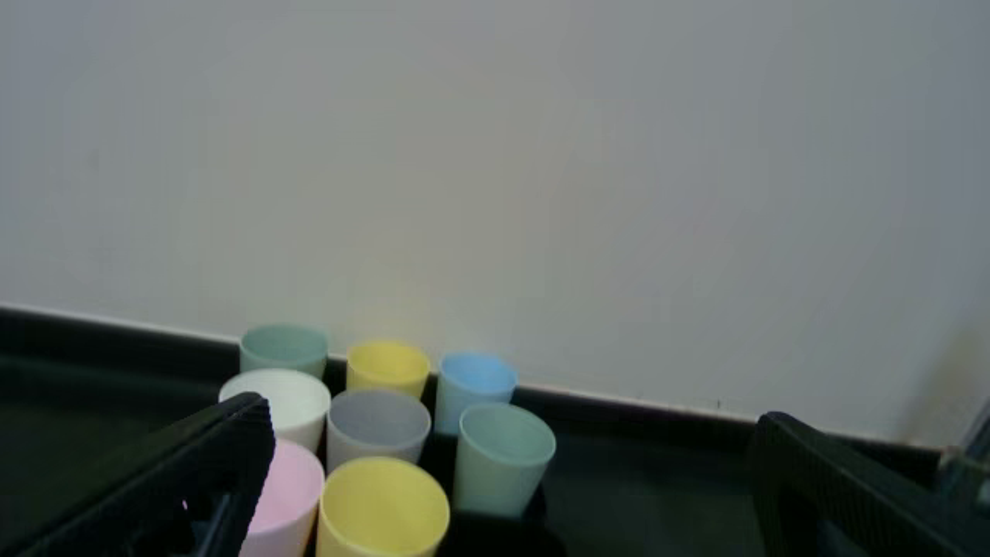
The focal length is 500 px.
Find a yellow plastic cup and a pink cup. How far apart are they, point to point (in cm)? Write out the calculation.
Yellow plastic cup: pixel (382, 500), depth ≈ 33.3 cm
Pink cup: pixel (280, 528), depth ≈ 26.6 cm
Gap across the image ≈ 4.4 cm
Depth gap = 33.3 - 26.6 = 6.7 cm
Distance = sqrt(gap across the image^2 + depth gap^2) = sqrt(4.4^2 + 6.7^2) = 8.0 cm
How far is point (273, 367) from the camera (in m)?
0.428
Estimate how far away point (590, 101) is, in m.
0.468
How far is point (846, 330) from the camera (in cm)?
58.1
